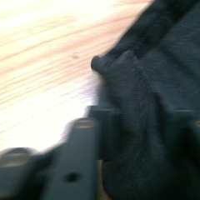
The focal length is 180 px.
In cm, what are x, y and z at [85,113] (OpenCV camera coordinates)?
(-0.8, 0.8, 11.1)

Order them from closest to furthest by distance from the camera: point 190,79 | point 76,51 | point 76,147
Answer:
point 76,147 < point 190,79 < point 76,51

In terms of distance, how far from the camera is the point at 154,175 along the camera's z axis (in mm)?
84

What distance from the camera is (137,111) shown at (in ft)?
0.308

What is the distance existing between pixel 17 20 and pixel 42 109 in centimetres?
7.3

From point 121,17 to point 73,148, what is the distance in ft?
0.364

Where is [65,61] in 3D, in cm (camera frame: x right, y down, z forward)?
(-2.3, -2.6, 12.6)

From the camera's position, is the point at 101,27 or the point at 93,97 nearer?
the point at 93,97

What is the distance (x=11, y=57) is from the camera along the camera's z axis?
0.129 meters

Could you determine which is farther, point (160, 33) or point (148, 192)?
point (160, 33)

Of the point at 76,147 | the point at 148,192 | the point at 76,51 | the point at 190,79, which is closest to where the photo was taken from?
the point at 76,147

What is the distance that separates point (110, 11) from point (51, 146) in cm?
10.6

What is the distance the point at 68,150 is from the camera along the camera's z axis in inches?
2.46

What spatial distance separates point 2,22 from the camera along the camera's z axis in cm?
14.0

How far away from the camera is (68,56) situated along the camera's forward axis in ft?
0.417

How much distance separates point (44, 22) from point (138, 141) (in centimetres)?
10.9

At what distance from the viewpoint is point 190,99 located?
0.327 ft

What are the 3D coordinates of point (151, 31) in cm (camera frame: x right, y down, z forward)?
(3.4, -4.5, 11.4)

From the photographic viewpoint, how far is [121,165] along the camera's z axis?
90 millimetres

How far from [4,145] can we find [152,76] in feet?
0.313

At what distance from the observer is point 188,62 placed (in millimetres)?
108

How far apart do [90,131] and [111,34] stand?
8.6 centimetres

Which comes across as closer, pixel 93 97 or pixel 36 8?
pixel 93 97
